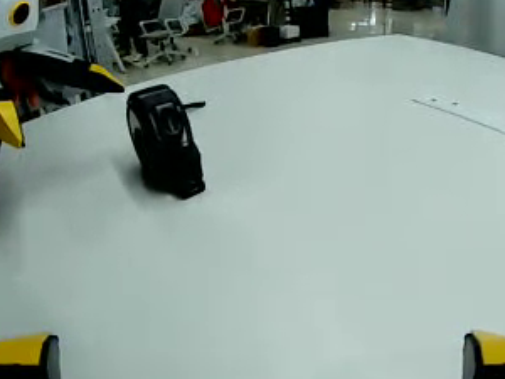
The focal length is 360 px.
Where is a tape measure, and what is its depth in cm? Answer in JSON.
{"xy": [165, 140], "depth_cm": 30.0}
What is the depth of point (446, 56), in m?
0.79
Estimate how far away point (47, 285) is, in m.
0.22
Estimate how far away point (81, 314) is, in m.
0.20
